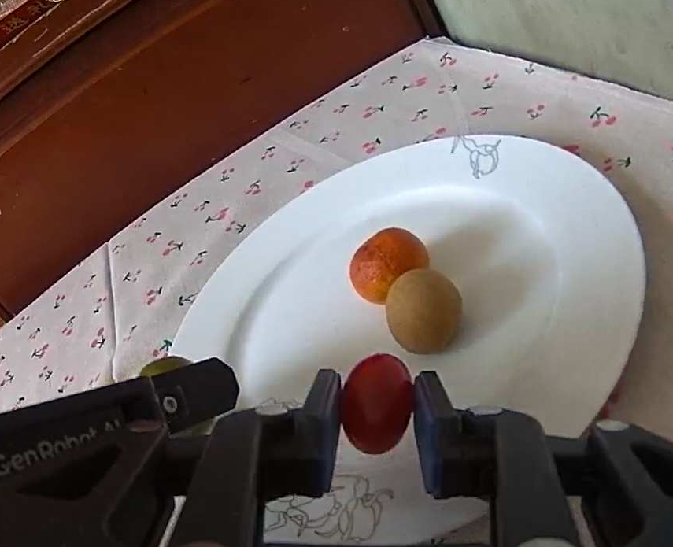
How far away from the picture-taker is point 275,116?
0.434m

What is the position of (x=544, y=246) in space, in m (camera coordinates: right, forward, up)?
(0.078, 0.211, 0.010)

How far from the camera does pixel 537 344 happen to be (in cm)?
18.2

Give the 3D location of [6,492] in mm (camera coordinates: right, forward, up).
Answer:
(-44, 65, -29)

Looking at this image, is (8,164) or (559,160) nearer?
(559,160)

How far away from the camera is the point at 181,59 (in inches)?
15.50

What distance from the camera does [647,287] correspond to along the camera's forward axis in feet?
0.589

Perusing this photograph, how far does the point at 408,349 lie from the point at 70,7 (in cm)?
32.2

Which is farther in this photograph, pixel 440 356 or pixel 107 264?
pixel 107 264

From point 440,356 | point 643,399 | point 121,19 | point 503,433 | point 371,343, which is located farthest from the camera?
point 121,19

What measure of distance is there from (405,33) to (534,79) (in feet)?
0.527

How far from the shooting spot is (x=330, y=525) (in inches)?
6.42

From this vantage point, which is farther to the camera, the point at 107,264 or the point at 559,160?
the point at 107,264

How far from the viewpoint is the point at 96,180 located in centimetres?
42.2

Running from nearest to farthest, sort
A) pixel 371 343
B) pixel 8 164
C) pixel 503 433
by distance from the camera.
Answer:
1. pixel 503 433
2. pixel 371 343
3. pixel 8 164

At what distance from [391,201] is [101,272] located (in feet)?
0.733

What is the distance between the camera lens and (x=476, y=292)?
214mm

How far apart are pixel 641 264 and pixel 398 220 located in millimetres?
122

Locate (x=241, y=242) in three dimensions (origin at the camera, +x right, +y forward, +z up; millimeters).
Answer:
(-49, 302, 16)

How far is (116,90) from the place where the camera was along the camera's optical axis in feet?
1.284

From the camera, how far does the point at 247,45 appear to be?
0.401 meters

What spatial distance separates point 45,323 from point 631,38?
0.403 metres

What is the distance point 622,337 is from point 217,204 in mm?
280
